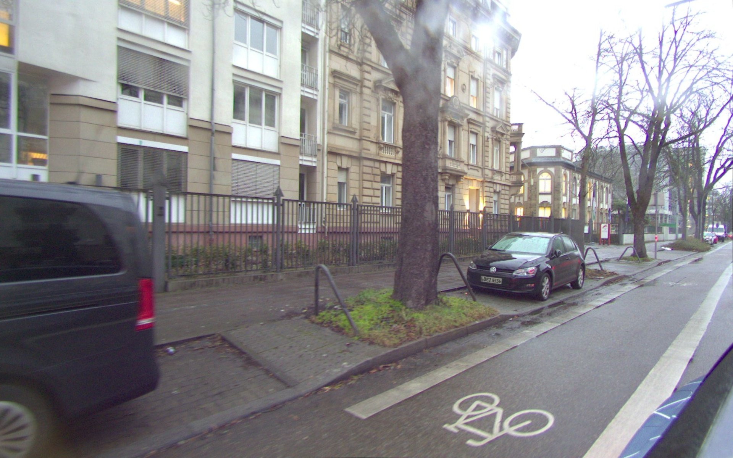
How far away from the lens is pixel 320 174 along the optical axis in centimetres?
1740

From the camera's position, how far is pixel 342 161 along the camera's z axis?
18373 millimetres

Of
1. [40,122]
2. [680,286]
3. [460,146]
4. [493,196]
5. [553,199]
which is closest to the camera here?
[680,286]

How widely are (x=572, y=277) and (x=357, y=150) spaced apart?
11925mm

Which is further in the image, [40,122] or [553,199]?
[553,199]

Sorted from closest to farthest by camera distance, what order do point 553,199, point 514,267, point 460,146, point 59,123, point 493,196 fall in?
point 514,267, point 59,123, point 460,146, point 493,196, point 553,199

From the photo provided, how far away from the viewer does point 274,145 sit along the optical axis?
630 inches

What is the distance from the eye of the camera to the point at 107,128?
11742mm

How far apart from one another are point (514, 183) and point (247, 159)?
22.9 metres

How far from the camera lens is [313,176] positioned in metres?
17.5

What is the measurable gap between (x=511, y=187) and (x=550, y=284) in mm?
23970

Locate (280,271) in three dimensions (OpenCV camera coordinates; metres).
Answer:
(-2.07, 1.13, 9.61)

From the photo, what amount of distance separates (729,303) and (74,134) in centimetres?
1684

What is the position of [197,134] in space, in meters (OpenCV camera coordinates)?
(-5.91, -3.11, 13.62)

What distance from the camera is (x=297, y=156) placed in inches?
653

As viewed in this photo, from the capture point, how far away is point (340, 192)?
774 inches

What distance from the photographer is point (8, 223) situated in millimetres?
2252

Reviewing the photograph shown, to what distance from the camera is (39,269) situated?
7.76 feet

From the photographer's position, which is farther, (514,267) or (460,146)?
(460,146)

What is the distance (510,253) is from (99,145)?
12.1 meters

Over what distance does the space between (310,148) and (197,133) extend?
201 inches

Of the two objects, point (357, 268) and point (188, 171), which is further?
point (188, 171)

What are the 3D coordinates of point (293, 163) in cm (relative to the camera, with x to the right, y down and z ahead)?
(-297, -253, 1642)
